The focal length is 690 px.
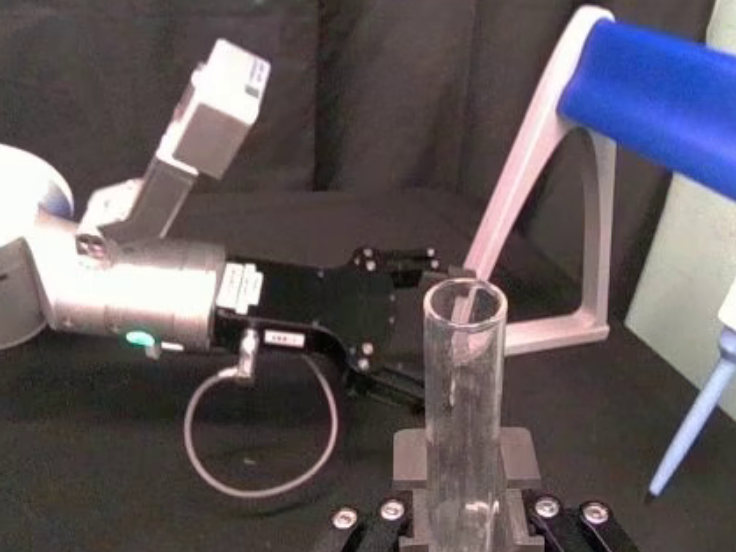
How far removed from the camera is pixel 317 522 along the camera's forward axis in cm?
40.5

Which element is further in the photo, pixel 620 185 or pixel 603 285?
pixel 620 185

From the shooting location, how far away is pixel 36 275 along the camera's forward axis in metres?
0.354

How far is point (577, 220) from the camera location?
0.923m

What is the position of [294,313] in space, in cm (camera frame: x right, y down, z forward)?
(-3.9, 2.0, 37.6)

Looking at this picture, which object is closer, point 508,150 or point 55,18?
point 55,18

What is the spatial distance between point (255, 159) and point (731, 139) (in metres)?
0.555

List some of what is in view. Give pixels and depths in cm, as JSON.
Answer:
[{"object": "tube", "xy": [464, 399], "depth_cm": 13.4}]

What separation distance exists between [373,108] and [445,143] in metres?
0.106

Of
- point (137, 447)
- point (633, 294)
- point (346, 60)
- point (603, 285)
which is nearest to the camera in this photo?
point (137, 447)

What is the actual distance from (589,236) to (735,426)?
181mm

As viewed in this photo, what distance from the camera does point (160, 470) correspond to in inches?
16.95

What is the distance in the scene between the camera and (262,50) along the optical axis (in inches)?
28.74

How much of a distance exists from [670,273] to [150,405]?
776 millimetres

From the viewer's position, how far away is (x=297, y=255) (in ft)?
2.289

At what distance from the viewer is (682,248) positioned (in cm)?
95.1

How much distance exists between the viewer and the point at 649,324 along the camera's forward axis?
1.042 meters

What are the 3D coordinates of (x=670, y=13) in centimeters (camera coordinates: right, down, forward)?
(37.2, -32.3, 80.5)
